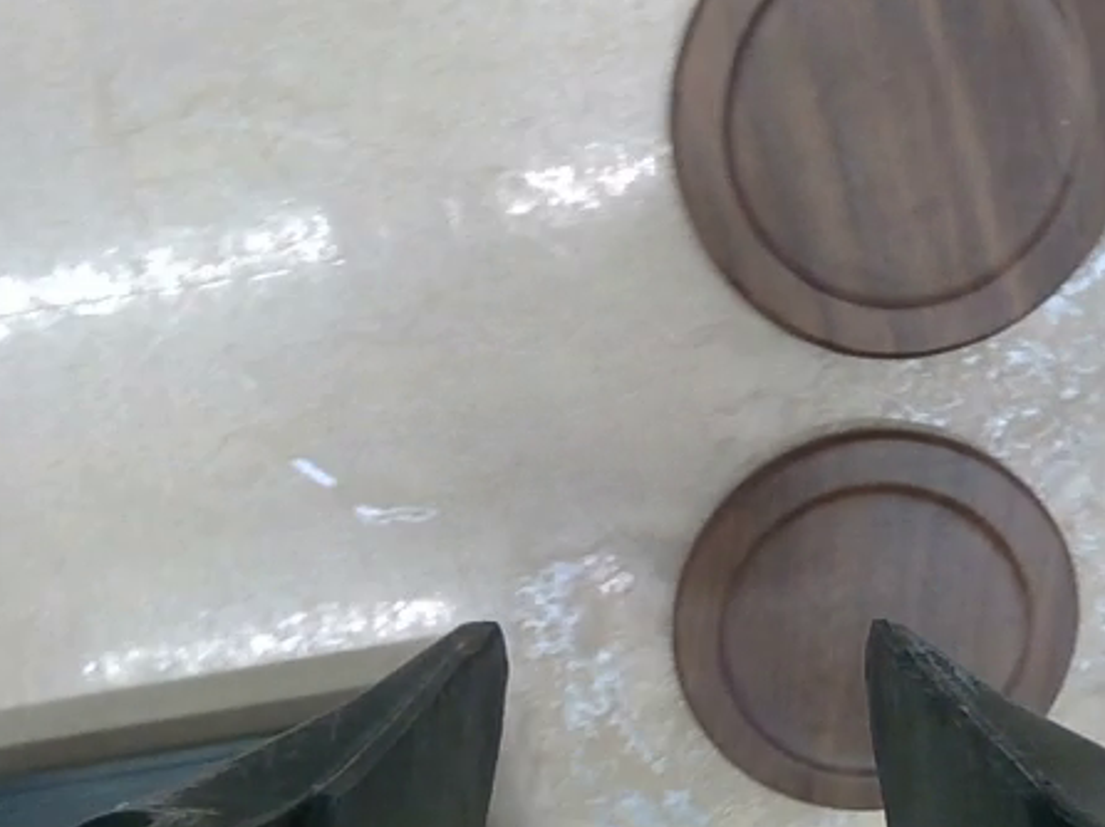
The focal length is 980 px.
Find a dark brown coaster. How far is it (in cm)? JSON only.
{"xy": [880, 523], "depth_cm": 20.9}
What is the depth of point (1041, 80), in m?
0.184
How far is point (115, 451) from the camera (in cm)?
20.7
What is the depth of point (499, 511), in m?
0.213
